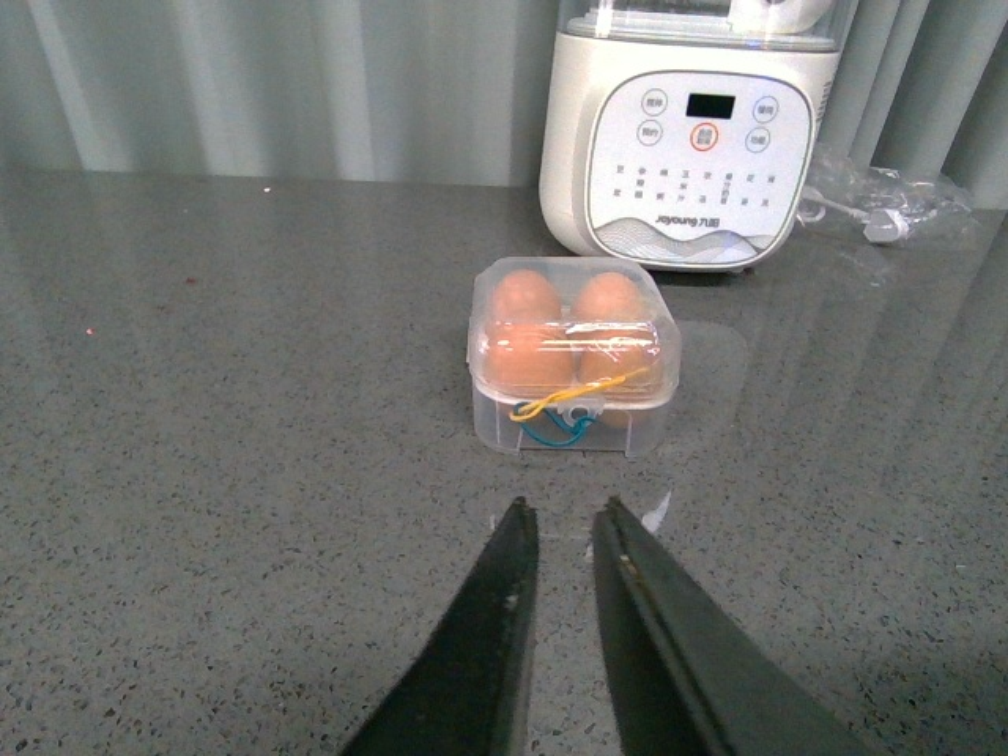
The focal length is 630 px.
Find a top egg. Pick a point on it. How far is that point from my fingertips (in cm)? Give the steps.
Where the fingertips would meet: pixel (558, 520), depth: about 10.2 cm
Top egg: pixel (523, 298), depth: about 32.4 cm
Forward = object depth - fingertip depth = 32.4 - 10.2 = 22.2 cm
Right of the fingertips: about 0.2 cm
Down from the fingertips: about -6.7 cm
Total distance = sqrt(forward^2 + right^2 + down^2) = sqrt(22.2^2 + 0.2^2 + (-6.7)^2) = 23.2 cm
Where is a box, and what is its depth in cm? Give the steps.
Position in the image: (575, 342)
Edge pixels: (468, 353), (679, 359)
Apparent size = sqrt((679 - 468)^2 + (359 - 353)^2) = 211 px
True size: about 9.9 cm
Distance = focal length * true size / apparent size = 630 * 9.9 / 211 = 29.6 cm
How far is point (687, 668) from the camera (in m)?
0.06
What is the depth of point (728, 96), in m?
0.41
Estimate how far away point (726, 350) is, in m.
0.41
